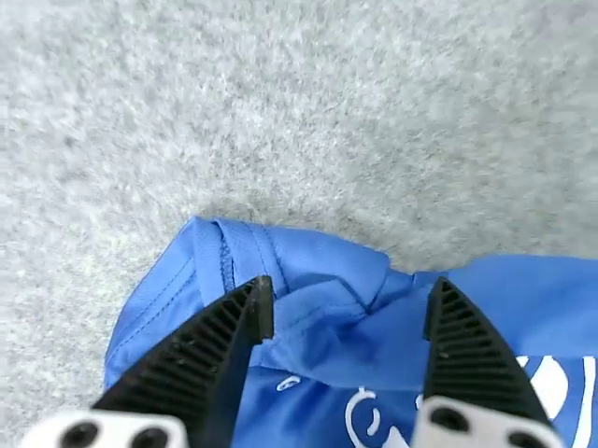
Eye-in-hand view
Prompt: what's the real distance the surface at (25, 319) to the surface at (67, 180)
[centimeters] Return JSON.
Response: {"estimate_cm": 7.3}

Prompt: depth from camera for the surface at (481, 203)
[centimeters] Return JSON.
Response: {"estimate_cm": 19.9}

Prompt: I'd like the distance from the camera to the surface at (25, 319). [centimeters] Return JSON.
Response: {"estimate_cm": 20.3}

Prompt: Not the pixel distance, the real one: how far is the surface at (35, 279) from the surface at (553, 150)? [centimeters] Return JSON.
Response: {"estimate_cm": 24.5}

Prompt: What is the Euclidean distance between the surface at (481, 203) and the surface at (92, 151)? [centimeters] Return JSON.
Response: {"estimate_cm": 17.6}

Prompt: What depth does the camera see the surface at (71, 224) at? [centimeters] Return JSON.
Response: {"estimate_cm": 19.1}

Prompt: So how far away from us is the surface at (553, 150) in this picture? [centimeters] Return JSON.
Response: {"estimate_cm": 19.3}

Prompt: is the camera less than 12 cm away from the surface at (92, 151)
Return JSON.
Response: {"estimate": false}

